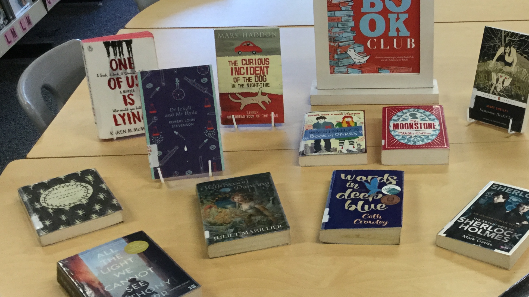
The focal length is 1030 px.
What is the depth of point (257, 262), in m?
1.443
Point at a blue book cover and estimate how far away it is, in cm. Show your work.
Location: (181, 122)
Edge pixels: (173, 68), (188, 177)
Apparent size = sqrt((188 - 173)^2 + (177 - 68)^2) = 110 px
True size ≈ 17.1 cm
Depth = focal length * true size / apparent size = 1030 * 17.1 / 110 = 160.1 cm
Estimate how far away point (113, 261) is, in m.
1.393
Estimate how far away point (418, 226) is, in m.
1.512
